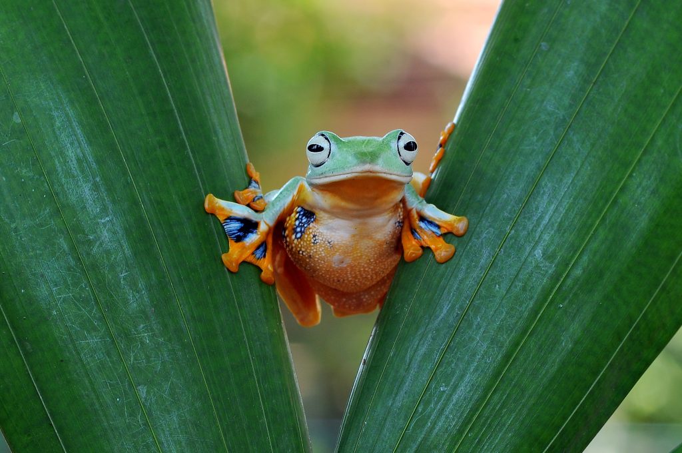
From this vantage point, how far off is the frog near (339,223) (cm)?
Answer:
20.8 centimeters
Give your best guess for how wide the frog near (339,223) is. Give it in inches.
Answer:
1.4 inches
